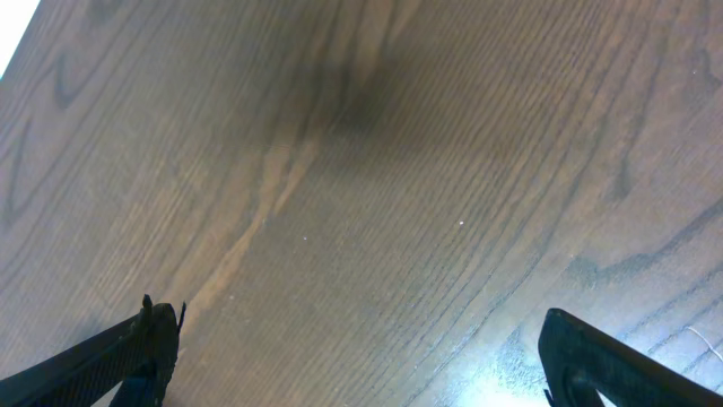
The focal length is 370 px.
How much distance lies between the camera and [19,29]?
37.4 cm

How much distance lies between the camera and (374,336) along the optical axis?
0.849 ft

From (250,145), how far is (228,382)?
0.627 feet

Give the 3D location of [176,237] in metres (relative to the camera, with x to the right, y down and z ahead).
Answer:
(-0.154, 0.031, 0.311)

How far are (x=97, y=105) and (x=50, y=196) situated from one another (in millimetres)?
104

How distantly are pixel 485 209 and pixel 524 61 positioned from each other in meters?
0.10

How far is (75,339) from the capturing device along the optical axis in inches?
13.51

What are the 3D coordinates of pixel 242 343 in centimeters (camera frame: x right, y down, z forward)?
(-9.2, 11.2, 29.0)

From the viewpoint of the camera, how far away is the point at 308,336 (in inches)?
10.76

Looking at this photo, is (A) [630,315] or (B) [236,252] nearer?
(A) [630,315]

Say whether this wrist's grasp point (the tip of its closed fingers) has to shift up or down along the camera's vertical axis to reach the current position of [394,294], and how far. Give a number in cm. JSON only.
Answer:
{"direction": "down", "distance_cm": 3.0}

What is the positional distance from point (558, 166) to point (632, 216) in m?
0.05

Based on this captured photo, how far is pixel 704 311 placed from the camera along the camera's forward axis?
0.20 m

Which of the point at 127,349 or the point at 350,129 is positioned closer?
the point at 127,349

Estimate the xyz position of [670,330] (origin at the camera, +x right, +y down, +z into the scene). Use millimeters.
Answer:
(179, 74, 208)

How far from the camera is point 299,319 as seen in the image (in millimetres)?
276

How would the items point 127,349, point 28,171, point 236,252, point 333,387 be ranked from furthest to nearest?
point 28,171 > point 236,252 > point 333,387 > point 127,349

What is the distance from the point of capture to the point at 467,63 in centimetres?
24.5

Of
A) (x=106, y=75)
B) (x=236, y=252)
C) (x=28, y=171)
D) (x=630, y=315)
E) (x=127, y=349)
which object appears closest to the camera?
(x=127, y=349)

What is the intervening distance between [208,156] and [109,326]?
185mm

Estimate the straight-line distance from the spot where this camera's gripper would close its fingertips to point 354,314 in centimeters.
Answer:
17.5

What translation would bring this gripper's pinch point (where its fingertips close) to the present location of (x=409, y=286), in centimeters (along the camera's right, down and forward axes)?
(3.6, 2.4, 15.8)

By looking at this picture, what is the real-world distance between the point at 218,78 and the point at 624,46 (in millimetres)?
289

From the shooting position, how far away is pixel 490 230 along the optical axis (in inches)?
9.37

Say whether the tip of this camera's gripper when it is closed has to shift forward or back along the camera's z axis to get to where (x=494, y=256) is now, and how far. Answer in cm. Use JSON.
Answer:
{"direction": "forward", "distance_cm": 14.2}

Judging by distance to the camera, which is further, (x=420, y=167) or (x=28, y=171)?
(x=28, y=171)

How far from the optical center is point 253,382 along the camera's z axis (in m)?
0.29
